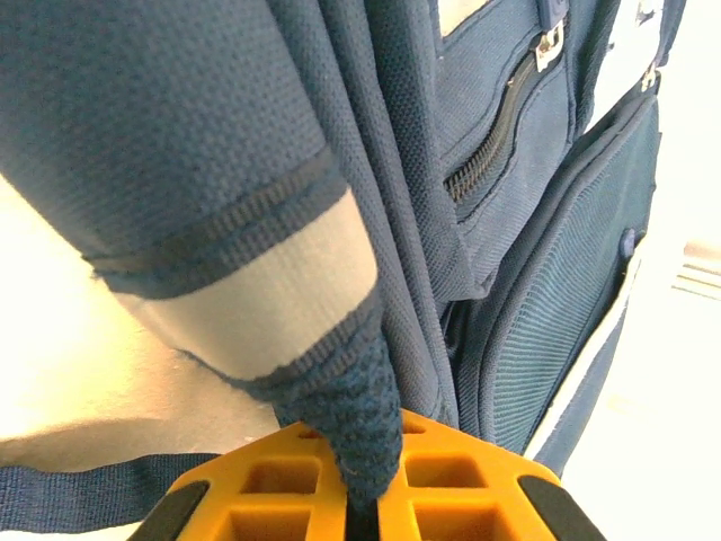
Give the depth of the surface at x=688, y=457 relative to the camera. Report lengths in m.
~0.604 m
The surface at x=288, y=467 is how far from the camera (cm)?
~7.2 cm
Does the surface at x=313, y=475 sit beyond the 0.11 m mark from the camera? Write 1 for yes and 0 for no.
0
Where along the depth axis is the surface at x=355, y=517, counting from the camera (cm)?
~6.1 cm
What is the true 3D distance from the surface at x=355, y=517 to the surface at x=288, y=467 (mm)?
~16 mm
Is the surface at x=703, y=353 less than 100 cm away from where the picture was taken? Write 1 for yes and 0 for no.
1
